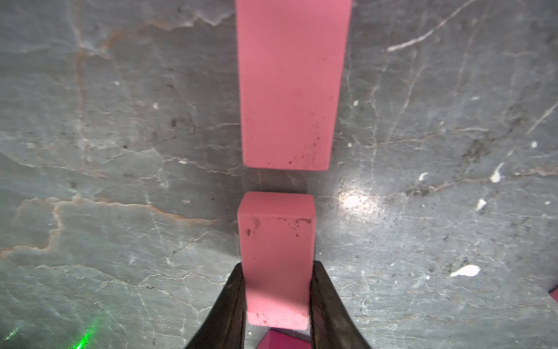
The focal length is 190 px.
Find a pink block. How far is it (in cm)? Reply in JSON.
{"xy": [276, 216], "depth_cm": 6.9}
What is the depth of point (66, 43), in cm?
6.7
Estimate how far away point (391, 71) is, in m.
0.065
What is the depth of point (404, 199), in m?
0.084
